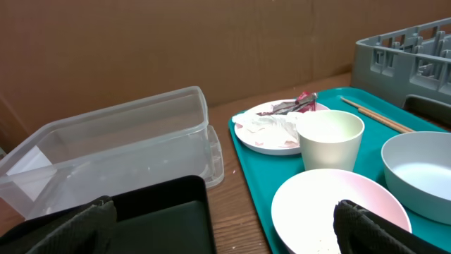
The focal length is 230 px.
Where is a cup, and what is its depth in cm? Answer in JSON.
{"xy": [329, 129], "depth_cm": 30.0}
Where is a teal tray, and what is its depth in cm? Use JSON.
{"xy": [268, 169], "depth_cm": 36.0}
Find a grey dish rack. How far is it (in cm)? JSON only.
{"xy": [402, 71], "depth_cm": 41.9}
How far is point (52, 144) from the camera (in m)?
0.432
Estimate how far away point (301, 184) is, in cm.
26.4
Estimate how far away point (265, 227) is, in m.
0.264
